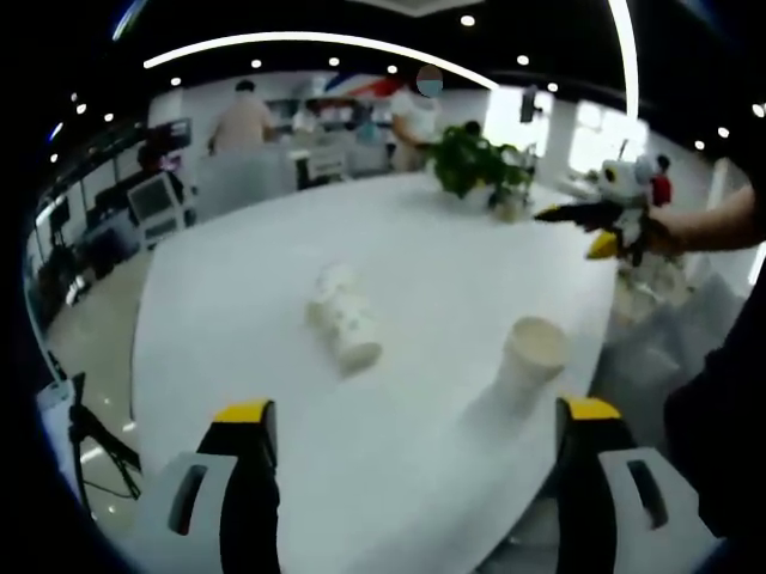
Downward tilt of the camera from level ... 36 degrees
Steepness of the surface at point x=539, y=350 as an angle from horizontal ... 2 degrees
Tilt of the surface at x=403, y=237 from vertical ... 90 degrees
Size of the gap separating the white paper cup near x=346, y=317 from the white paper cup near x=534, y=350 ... 14 cm
